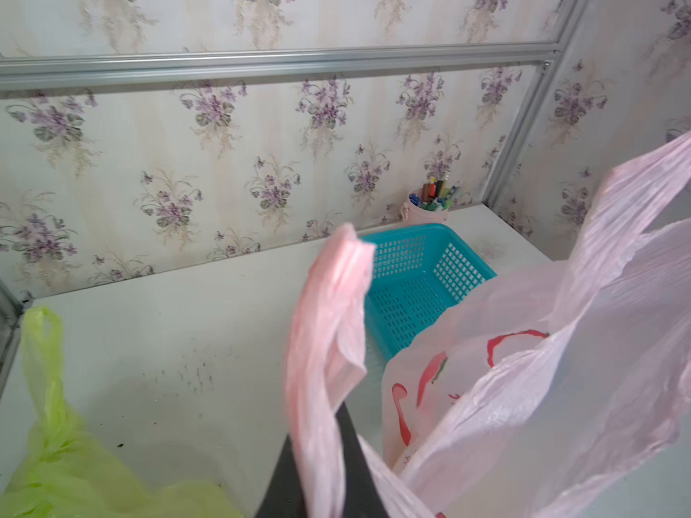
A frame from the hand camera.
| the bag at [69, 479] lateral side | Left. |
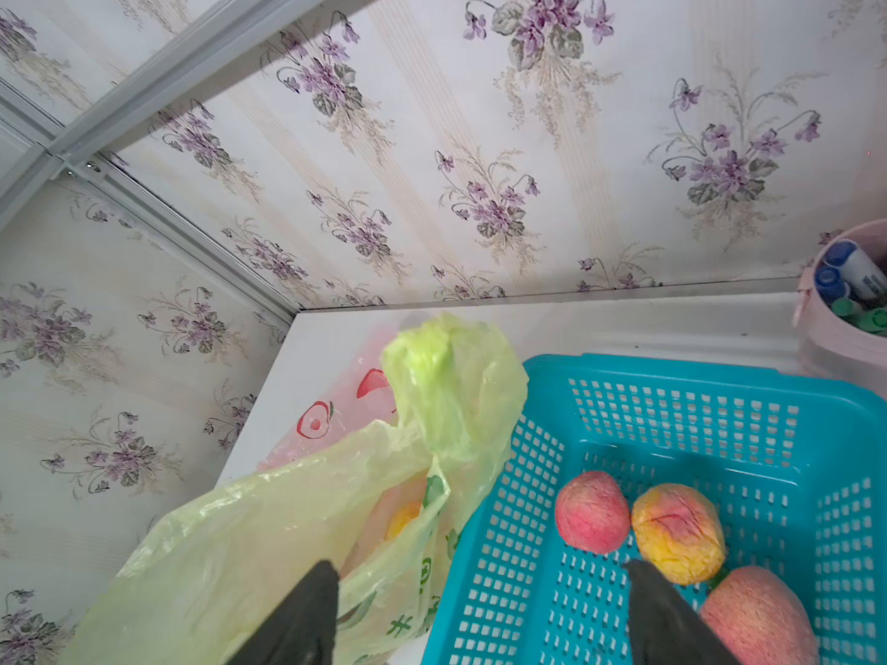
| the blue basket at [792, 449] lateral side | Right. |
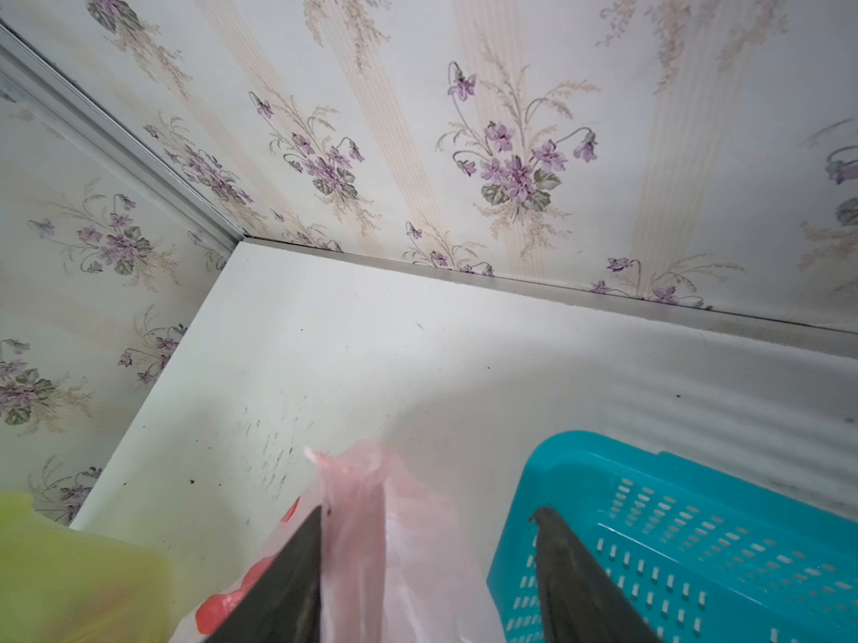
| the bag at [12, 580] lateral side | Left. |
